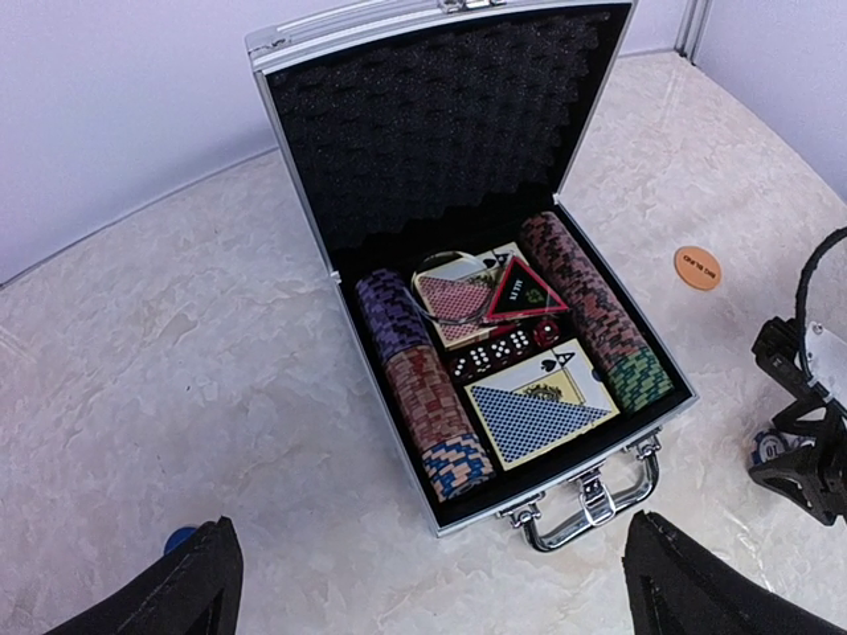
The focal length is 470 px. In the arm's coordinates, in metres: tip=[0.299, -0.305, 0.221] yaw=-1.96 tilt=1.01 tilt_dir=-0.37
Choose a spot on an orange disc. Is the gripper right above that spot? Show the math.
Orange disc: at (698, 267)
Going straight down, the gripper lands at: (441, 568)
Offset right in the picture ≈ 0.244 m
Offset up in the picture ≈ 0.229 m
Picture right, in the arm's axes = (cos(yaw), sin(yaw)) = (cos(-1.96), sin(-1.96)) = (-0.379, -0.925)
Picture up, in the arm's axes = (-sin(yaw), cos(yaw)) = (0.925, -0.379)
Move = offset right × picture right + offset up × picture up = 0.244 × (-0.379, -0.925) + 0.229 × (0.925, -0.379) = (0.119, -0.312) m
Target = tip + move = (0.299, -0.305) + (0.119, -0.312) = (0.418, -0.617) m
Distance to move = √(0.119² + (-0.312)²) = 0.334 m
Lined up (within 0.02 m)? 0.334 ≥ 0.02, so no
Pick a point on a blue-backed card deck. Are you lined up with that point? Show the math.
Blue-backed card deck: at (543, 402)
Going straight down, the gripper lands at: (441, 568)
Offset right in the picture ≈ 0.072 m
Offset up in the picture ≈ 0.105 m
Picture right, in the arm's axes = (cos(yaw), sin(yaw)) = (cos(-1.96), sin(-1.96)) = (-0.379, -0.925)
Picture up, in the arm's axes = (-sin(yaw), cos(yaw)) = (0.925, -0.379)
Move = offset right × picture right + offset up × picture up = 0.072 × (-0.379, -0.925) + 0.105 × (0.925, -0.379) = (0.070, -0.106) m
Target = tip + move = (0.299, -0.305) + (0.070, -0.106) = (0.369, -0.411) m
Distance to move = √(0.070² + (-0.106)²) = 0.127 m
Lined up (within 0.02 m)? 0.127 ≥ 0.02, so no
